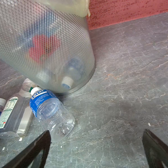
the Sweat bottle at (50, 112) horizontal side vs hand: Left
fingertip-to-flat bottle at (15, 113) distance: 25.0 centimeters
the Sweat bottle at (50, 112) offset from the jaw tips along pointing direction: 9.7 centimeters
